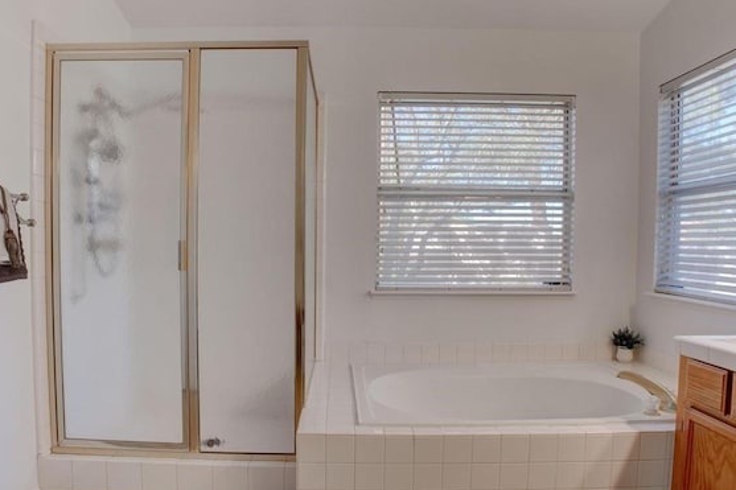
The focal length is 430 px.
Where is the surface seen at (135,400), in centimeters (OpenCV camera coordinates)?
(-123, 82, 224)

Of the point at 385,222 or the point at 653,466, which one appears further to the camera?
the point at 385,222

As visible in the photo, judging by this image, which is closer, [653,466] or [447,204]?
[653,466]

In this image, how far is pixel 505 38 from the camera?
2626mm

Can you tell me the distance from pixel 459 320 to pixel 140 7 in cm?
258

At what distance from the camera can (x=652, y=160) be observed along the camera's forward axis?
254cm

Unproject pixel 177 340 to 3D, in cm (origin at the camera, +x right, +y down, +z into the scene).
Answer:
(-98, 49, 219)

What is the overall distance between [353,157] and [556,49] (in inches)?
54.8

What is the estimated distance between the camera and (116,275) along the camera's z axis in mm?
2256

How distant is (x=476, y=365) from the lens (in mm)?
2588

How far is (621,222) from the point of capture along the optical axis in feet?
8.72

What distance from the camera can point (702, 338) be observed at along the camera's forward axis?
1.63 meters

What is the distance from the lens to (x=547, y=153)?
2.66 m

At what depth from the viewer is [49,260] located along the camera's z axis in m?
1.95

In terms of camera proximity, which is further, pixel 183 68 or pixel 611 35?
pixel 611 35

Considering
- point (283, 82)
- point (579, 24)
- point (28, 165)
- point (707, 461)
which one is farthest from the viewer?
point (579, 24)

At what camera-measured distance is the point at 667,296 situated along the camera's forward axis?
2.38 m

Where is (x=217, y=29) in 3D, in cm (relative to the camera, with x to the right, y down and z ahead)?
(-90, -128, 261)

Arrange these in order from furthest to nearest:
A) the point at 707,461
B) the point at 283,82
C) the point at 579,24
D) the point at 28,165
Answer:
1. the point at 579,24
2. the point at 283,82
3. the point at 28,165
4. the point at 707,461

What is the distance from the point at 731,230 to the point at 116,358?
10.4 ft

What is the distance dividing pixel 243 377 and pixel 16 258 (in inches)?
44.2

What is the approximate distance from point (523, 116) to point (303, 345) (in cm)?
188

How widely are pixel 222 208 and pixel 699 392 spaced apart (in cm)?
218
